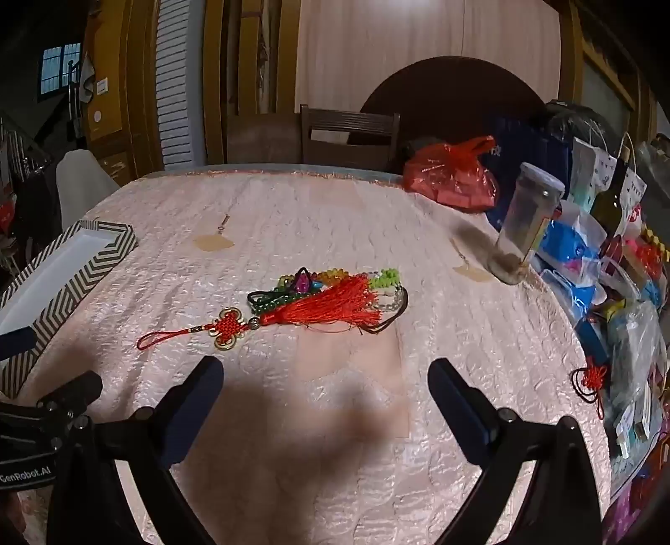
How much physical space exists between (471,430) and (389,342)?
0.167 metres

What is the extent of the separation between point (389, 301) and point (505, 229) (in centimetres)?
22.3

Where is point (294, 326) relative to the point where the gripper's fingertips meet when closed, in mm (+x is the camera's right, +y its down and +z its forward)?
(-29, 2, 114)

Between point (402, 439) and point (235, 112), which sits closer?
point (402, 439)

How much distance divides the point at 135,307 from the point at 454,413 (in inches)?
12.37

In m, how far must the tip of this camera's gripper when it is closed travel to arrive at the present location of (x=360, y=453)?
0.092

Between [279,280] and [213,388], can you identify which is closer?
[213,388]

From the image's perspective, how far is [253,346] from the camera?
22.1 centimetres

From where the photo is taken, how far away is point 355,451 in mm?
158

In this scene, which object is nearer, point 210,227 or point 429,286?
point 429,286

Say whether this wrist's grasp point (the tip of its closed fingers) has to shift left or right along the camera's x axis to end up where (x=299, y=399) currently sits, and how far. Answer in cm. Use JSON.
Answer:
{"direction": "left", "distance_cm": 2.0}

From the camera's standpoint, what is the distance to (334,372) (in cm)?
20.7

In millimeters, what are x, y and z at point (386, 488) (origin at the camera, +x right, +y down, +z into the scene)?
(44, 142, 135)

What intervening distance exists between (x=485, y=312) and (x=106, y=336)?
0.444 m

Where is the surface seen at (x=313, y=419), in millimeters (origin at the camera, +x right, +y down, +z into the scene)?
(-8, 100, 175)

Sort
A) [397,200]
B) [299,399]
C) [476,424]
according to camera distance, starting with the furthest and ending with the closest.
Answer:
[397,200] → [299,399] → [476,424]

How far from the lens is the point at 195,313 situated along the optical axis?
0.245 meters

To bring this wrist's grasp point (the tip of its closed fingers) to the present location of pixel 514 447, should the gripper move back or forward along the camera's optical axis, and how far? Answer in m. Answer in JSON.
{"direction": "back", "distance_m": 0.083}

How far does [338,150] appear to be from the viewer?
0.891m

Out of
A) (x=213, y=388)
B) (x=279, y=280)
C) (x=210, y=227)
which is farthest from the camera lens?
(x=210, y=227)

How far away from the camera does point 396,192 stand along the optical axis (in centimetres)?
52.7

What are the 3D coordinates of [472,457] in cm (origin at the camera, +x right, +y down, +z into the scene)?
(5.0, 5.8, 6.2)

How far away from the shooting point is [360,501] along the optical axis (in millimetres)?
128

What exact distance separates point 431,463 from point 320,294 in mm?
182

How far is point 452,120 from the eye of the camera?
0.848m

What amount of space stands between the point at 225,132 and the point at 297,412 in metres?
1.206

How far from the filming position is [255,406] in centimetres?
18.0
